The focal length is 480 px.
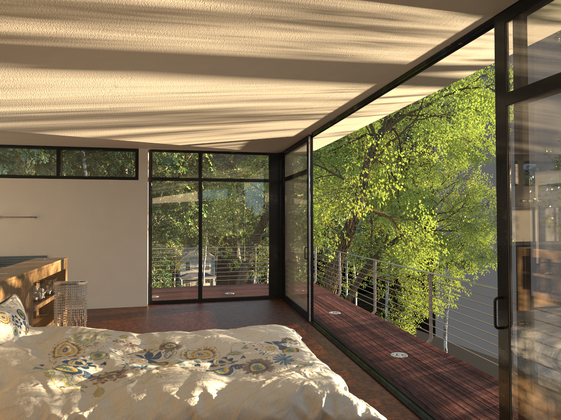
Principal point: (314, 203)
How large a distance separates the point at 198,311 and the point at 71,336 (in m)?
4.32

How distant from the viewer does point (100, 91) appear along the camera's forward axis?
285cm

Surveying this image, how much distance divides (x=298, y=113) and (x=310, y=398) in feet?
9.82

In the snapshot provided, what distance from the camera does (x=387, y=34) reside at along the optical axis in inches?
102

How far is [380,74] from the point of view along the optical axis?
3525 mm

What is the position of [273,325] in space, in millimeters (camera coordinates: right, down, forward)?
(-307, 913, 3592)

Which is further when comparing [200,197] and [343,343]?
[200,197]

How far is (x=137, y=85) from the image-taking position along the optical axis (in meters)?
2.84

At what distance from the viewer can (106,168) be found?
24.8 ft

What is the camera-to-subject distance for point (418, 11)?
232 centimetres

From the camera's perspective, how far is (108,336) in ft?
10.0

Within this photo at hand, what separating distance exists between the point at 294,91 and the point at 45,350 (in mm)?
2365

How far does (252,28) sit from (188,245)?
6115mm

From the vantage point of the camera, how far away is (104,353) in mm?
2762

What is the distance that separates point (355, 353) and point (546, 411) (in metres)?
2.83

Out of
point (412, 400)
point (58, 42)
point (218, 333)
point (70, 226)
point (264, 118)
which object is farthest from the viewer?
point (70, 226)

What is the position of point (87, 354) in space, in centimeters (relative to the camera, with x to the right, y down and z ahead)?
(-128, 85, 273)

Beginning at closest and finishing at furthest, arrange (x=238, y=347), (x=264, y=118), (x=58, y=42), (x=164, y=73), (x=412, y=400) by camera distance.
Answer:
(x=58, y=42), (x=164, y=73), (x=238, y=347), (x=412, y=400), (x=264, y=118)

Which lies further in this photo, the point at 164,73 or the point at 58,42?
the point at 164,73

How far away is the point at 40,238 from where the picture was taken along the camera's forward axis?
284 inches

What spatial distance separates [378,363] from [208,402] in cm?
271

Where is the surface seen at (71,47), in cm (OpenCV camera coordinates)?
(-106, -68, 211)
